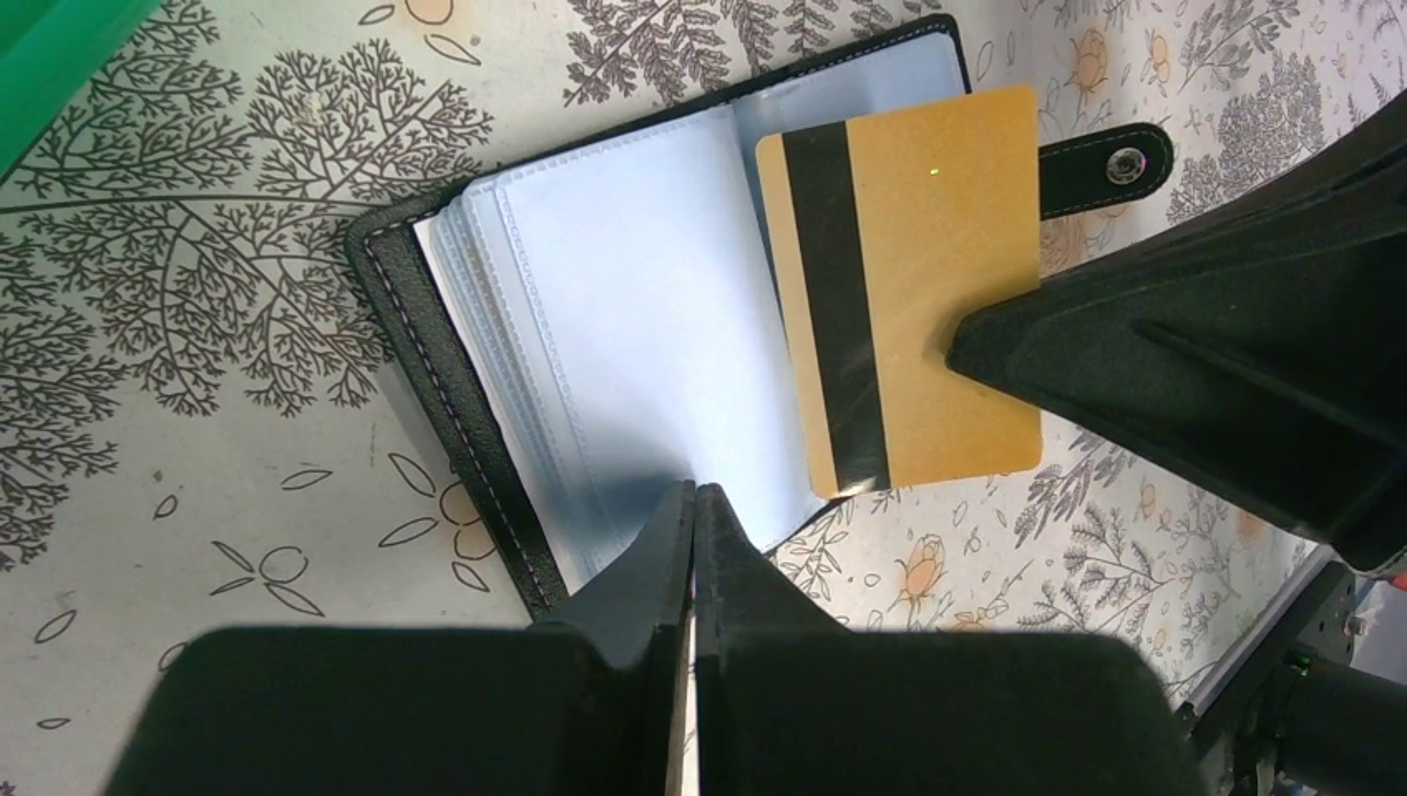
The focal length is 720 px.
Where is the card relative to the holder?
The card is over the right side of the open holder.
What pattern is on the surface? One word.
Floral
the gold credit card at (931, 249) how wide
5.4 centimetres
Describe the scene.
An open black holder with clear plastic sleeves lies on a surface printed with plants and flowers. A gold card with a black stripe is over its right side, with a dark pointed gripper finger against it. Dark gripper jaws fill the bottom edge, and part of something green shows in the top left corner.
